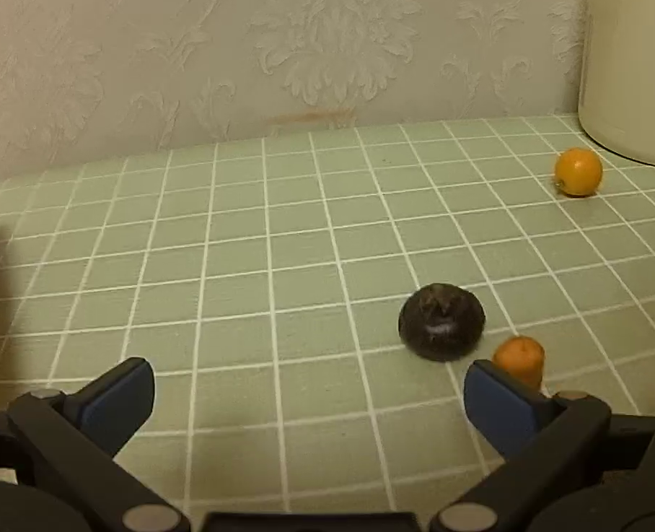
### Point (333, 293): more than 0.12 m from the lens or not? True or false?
True

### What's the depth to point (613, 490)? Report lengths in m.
Around 0.063 m

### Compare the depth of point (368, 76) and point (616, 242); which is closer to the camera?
Point (616, 242)

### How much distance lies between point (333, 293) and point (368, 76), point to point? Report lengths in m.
Around 0.240 m

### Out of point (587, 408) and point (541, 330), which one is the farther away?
Point (541, 330)

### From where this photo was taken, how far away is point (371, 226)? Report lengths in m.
Around 0.321 m

